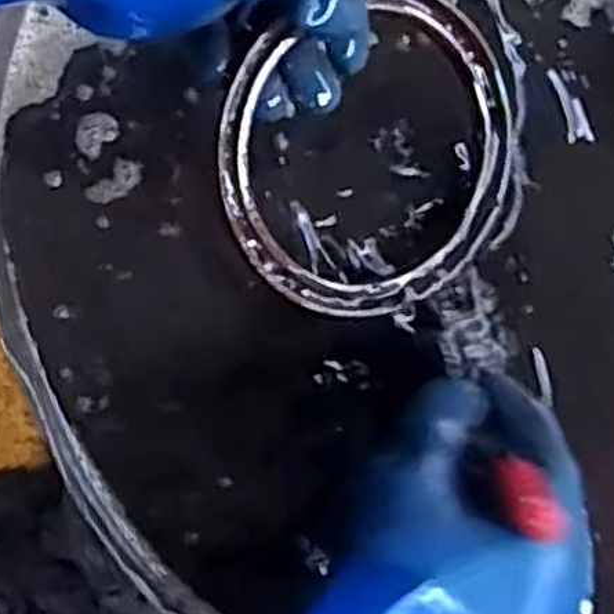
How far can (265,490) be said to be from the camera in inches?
18.04

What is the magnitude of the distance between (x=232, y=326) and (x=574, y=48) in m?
0.228

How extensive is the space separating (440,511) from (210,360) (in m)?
0.140

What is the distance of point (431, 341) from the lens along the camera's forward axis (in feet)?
1.543

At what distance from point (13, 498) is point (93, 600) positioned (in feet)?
0.301

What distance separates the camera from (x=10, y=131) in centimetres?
44.6

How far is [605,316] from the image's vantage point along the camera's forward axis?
489 millimetres

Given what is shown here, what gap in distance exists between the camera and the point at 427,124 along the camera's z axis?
1.582 feet

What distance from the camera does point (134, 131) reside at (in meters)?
0.459

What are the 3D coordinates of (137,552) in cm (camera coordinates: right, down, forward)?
(-7.8, 11.0, 43.8)

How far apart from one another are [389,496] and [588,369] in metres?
0.160

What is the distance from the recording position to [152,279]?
45.7 cm

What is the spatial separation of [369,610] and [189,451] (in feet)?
0.461

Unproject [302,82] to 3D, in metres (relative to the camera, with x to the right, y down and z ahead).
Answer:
(-0.002, -0.098, 0.409)

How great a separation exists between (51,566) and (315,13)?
47.1 cm

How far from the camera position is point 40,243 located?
44.6 centimetres

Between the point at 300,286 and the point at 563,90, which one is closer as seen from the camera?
the point at 300,286

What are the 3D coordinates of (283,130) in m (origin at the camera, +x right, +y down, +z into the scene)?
(-0.012, -0.088, 0.470)

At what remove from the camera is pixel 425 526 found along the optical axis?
0.361 m
